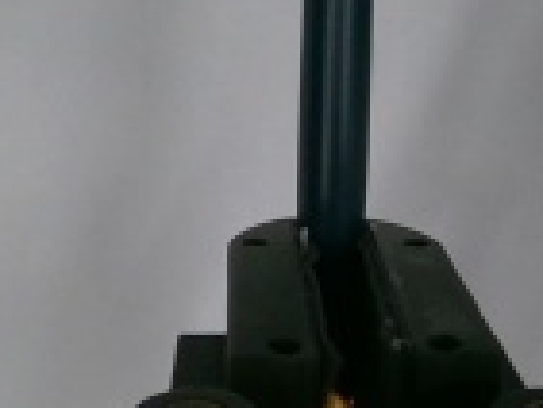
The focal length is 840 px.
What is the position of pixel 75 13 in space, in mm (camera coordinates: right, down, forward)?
(-33, -32, 146)

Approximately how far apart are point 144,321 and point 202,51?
5.0 cm

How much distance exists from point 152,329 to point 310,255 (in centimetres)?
6.3

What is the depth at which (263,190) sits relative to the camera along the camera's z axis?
155 mm

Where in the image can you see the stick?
(336, 25)

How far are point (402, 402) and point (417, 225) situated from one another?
0.278ft

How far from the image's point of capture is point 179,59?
14.9cm

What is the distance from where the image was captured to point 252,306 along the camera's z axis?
0.293 ft

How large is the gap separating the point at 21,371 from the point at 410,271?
91 mm

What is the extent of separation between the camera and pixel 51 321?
155 mm

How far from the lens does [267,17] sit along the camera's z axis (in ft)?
0.491

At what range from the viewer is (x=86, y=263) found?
0.504 ft

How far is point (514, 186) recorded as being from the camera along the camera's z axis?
16.0cm

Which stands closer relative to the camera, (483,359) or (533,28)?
(483,359)

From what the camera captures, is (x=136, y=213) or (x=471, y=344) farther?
(x=136, y=213)

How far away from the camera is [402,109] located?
155 mm

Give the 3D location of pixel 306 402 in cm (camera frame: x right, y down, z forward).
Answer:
(0.3, 1.9, 7.8)
